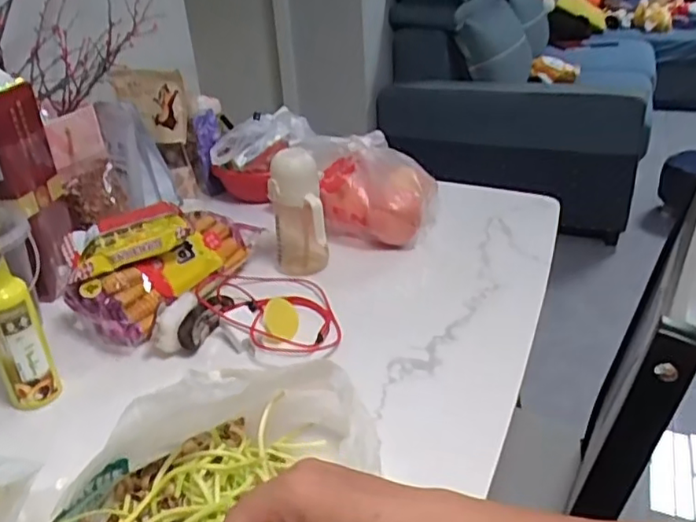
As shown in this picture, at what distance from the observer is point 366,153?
918 mm

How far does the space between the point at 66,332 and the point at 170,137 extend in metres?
0.46

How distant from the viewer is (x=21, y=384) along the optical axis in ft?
2.05

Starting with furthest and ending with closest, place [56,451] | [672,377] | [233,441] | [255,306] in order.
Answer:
[255,306], [56,451], [233,441], [672,377]

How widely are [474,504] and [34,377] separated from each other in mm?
484

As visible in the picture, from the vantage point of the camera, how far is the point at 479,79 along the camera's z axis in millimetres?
2345

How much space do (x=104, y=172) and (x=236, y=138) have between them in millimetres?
217

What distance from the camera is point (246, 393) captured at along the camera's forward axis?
506 mm

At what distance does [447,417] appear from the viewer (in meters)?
0.64

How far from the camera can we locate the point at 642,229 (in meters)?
2.47

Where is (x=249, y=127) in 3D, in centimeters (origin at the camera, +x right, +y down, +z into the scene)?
(-16.3, -22.0, 99.9)

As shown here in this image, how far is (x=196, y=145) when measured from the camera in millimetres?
1112

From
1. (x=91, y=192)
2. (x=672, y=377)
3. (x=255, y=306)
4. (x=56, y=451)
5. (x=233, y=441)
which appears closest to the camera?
(x=672, y=377)

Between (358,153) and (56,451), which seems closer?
(56,451)

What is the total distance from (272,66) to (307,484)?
7.963 ft

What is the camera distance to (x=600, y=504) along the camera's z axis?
0.53m

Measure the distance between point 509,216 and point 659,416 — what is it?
506 mm

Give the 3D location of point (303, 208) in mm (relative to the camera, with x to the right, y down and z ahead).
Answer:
(-60, -71, 824)

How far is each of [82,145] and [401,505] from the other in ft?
2.60

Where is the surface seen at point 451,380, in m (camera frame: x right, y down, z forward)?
(0.112, 0.129, 0.662)

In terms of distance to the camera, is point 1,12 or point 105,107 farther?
point 105,107

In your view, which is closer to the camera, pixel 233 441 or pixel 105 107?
pixel 233 441

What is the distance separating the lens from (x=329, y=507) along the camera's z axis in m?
0.34
